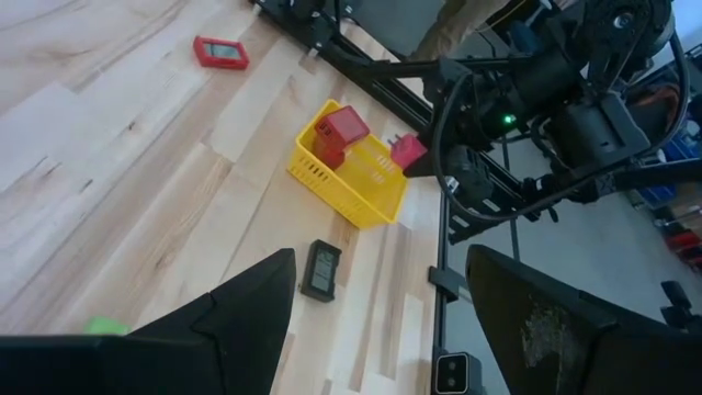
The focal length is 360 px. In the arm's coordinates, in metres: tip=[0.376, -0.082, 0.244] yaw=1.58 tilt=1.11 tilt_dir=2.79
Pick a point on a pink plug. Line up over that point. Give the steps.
Pink plug: pixel (407, 153)
Where the gripper would land: (179, 386)
Error right in the picture ≈ 0.167 m
Error up in the picture ≈ 0.258 m
Picture right, in the arm's axes = (cos(yaw), sin(yaw)) = (cos(1.58), sin(1.58)) = (-0.009, 1.000)
Picture up, in the arm's axes = (-sin(yaw), cos(yaw)) = (-1.000, -0.009)
Move = error right × picture right + error up × picture up = 0.167 × (-0.009, 1.000) + 0.258 × (-1.000, -0.009) = (-0.260, 0.165) m
New position = tip + move = (0.376, -0.082) + (-0.260, 0.165) = (0.116, 0.083) m
Length of the move = √((-0.260)² + 0.165²) = 0.308 m
Lined up to begin with (within 0.02 m)? 0.308 ≥ 0.02, so no
